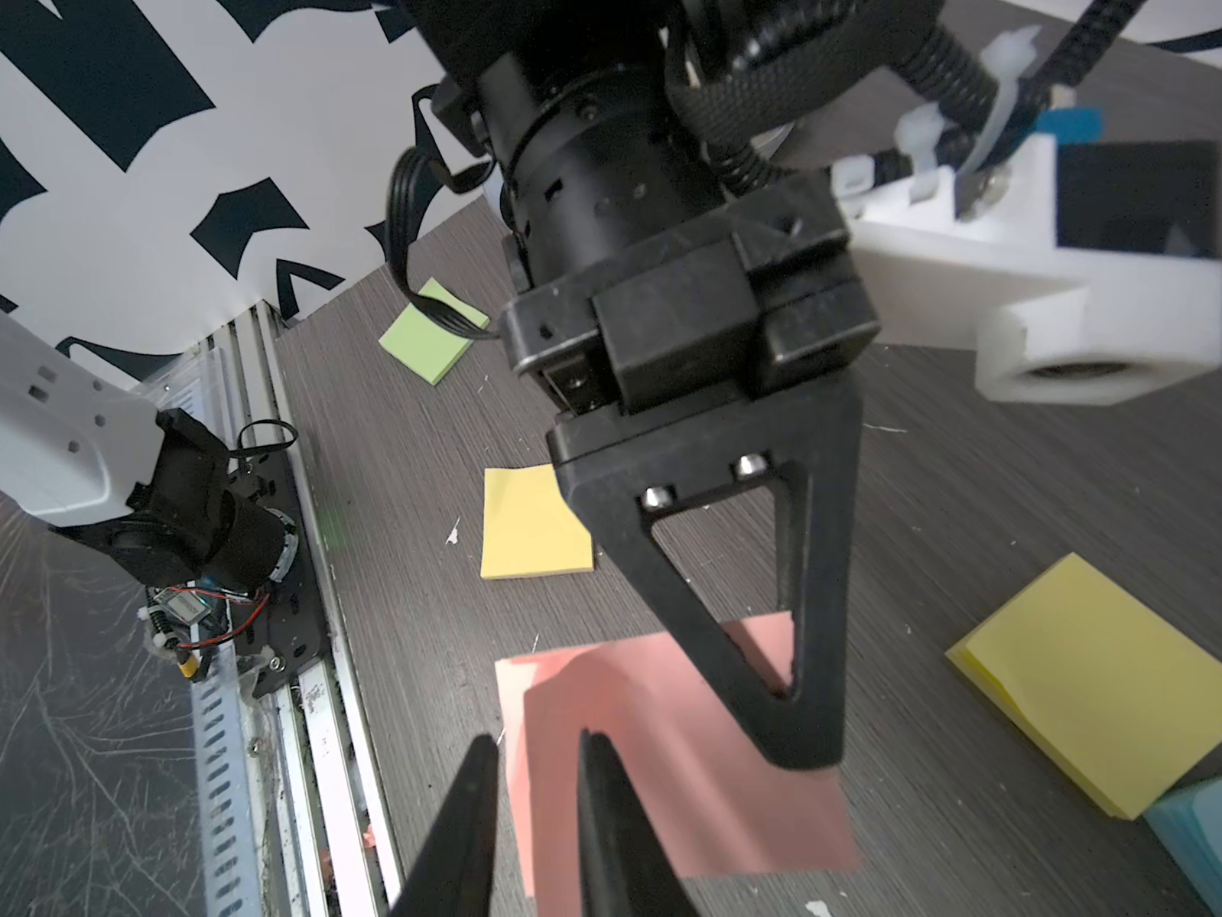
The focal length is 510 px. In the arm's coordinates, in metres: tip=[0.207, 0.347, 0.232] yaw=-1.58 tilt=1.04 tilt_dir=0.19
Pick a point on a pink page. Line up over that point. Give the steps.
Pink page: pixel (739, 816)
Where the gripper would land: (680, 781)
Gap right in the image ~ 0.031 m
Gap up in the image ~ -0.009 m
Image right, in the arm's axes = (cos(yaw), sin(yaw)) = (cos(-1.58), sin(-1.58)) = (-0.009, -1.000)
Image up, in the arm's axes = (-sin(yaw), cos(yaw)) = (1.000, -0.009)
Move = gap right * image right + gap up * image up = 0.031 * (-0.009, -1.000) + (-0.009) * (1.000, -0.009) = (-0.009, -0.031) m
New position = tip + move = (0.207, 0.347) + (-0.009, -0.031) = (0.198, 0.316) m
Distance to move = sqrt((-0.009)**2 + (-0.031)**2) = 0.032 m
Lined up before moving (within 0.02 m)? 0.032 >= 0.02, so no
